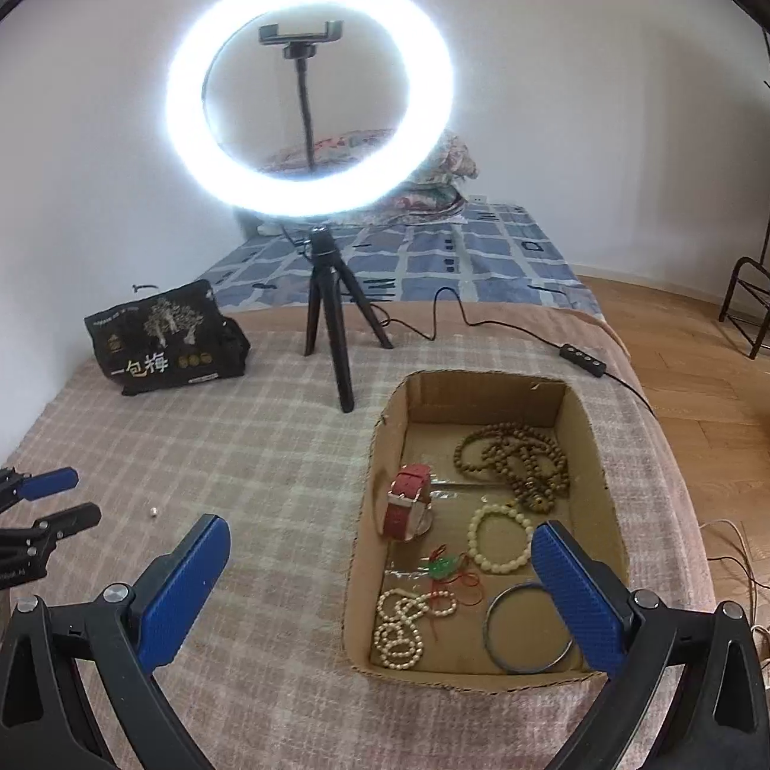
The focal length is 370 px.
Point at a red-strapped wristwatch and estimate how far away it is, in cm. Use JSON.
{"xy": [408, 517], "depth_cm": 24.6}
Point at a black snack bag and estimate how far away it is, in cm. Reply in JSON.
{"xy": [172, 338], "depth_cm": 43.5}
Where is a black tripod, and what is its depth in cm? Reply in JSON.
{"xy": [330, 268], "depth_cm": 36.7}
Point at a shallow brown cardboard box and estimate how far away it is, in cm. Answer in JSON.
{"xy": [432, 410], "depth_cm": 36.2}
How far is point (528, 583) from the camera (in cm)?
23.1
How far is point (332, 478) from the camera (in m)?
0.338
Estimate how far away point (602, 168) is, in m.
1.077
